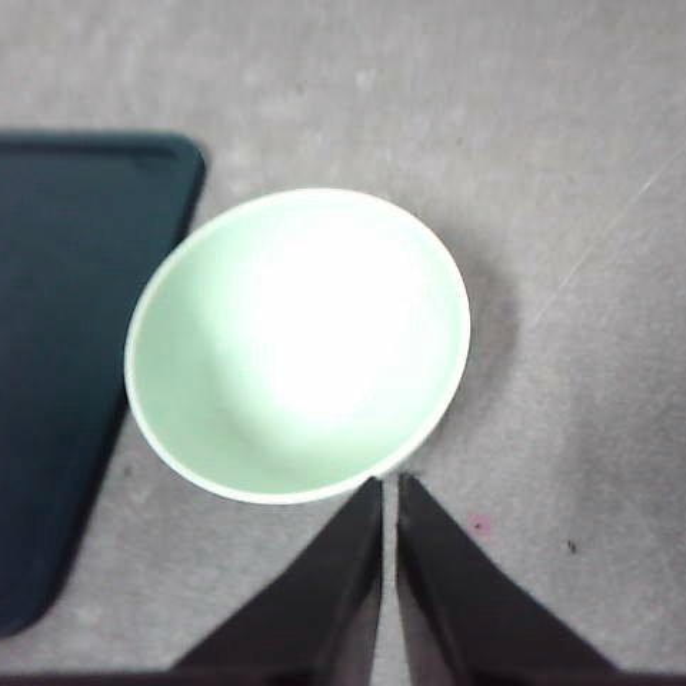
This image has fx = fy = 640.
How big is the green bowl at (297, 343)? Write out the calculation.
Physical size ≈ 13.5 cm
Edge pixels: (126, 345), (468, 345)
Size in pixels = 468 - 126 = 342 px
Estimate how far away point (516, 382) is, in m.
0.290
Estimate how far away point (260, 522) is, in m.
0.276
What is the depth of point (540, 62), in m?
0.372
